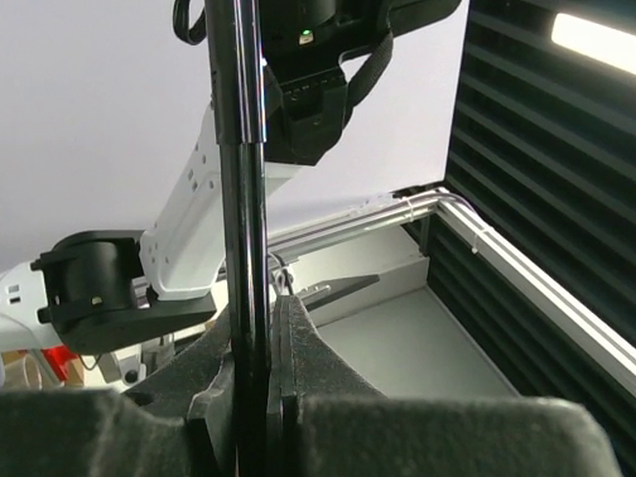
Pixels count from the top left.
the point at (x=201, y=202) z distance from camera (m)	0.33
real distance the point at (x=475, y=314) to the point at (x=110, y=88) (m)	3.30
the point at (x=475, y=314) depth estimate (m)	3.52
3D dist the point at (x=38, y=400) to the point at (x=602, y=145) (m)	2.76
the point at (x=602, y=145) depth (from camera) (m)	2.39
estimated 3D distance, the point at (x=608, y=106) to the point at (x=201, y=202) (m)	2.46
